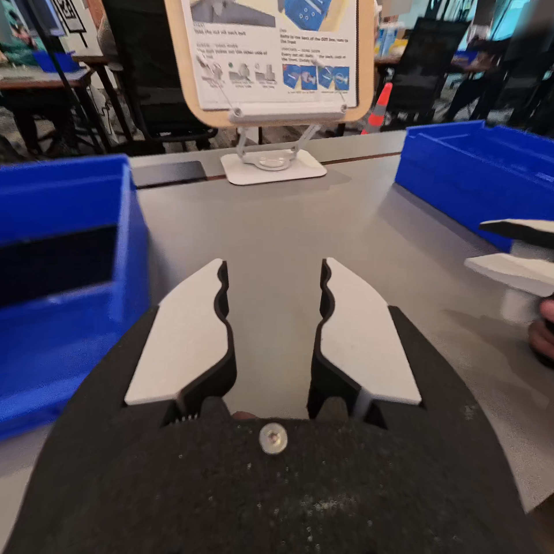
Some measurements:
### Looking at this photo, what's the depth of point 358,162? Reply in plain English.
58.5 cm or so.

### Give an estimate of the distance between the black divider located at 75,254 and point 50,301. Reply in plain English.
7.7 cm or so.

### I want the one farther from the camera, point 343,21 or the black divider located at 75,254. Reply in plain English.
Probably point 343,21.

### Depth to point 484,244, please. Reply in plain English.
I'd say 37.1 cm.

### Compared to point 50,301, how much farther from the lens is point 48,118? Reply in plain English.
Around 172.0 cm deeper.

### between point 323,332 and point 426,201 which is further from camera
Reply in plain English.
Farther: point 426,201

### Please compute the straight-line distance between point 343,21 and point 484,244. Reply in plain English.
Roughly 43.7 cm in a straight line.

